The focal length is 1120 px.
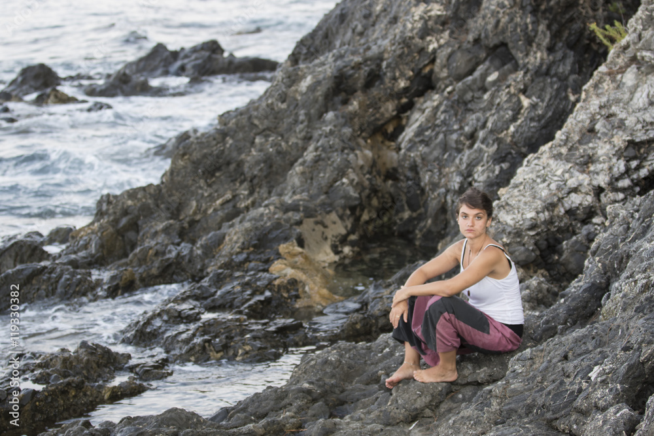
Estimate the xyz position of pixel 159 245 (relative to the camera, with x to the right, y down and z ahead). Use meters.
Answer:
(-2.78, 0.45, 18.52)

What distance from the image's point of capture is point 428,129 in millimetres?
19031

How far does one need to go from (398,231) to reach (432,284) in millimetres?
11987

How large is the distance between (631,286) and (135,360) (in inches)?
275

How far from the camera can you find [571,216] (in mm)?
12547

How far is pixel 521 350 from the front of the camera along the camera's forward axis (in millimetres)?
8086

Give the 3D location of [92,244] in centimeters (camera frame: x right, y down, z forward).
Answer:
(-413, 46, 1970)

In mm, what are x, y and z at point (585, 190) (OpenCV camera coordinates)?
(2862, -305, 12406)

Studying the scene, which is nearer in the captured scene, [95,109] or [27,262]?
[27,262]

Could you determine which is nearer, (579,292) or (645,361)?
(645,361)

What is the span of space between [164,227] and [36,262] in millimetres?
2254

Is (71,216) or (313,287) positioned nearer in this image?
(313,287)

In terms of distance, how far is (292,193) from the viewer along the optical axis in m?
18.5

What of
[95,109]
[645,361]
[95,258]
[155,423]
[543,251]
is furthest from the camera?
[95,109]

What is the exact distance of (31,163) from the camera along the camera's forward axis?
107 ft

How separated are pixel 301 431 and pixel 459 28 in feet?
42.4

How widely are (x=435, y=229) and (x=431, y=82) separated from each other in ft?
10.4

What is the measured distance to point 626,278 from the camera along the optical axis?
299 inches

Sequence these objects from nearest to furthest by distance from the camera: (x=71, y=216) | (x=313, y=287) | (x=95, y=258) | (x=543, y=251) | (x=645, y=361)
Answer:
(x=645, y=361) < (x=543, y=251) < (x=313, y=287) < (x=95, y=258) < (x=71, y=216)

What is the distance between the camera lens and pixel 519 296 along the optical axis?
25.7 feet

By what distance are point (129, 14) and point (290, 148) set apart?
2360 inches

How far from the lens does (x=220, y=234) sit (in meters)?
17.8

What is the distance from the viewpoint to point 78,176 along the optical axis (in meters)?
30.9
